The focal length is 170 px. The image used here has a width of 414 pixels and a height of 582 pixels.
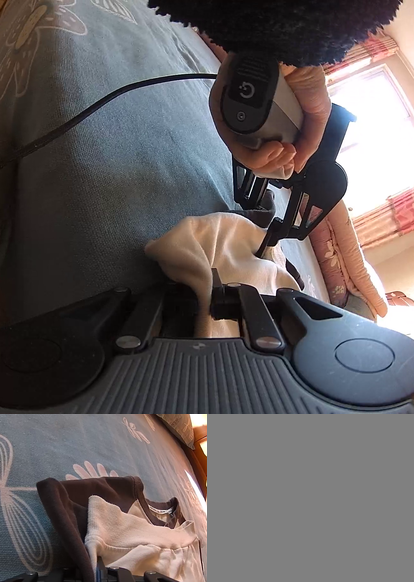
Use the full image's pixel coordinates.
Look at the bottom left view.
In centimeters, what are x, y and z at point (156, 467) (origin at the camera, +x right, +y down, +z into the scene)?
(13.9, -8.4, 42.8)

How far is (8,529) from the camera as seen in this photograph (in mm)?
114

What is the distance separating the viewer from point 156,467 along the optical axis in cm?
43.5

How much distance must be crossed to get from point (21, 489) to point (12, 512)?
0.081 feet

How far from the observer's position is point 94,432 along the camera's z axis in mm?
284

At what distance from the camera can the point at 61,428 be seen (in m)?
0.221

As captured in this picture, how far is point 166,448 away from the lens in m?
0.641

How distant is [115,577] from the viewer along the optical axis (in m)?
0.098

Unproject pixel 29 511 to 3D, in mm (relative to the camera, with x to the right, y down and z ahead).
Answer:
(-63, 10, 134)

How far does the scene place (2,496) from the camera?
121mm

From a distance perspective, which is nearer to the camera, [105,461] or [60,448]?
[60,448]

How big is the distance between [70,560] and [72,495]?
0.061m

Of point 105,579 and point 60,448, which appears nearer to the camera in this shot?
point 105,579

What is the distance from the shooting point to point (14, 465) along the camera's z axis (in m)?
0.141

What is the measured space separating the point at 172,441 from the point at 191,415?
19.87 inches

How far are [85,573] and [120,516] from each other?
93 mm

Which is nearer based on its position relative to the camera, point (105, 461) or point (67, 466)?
point (67, 466)
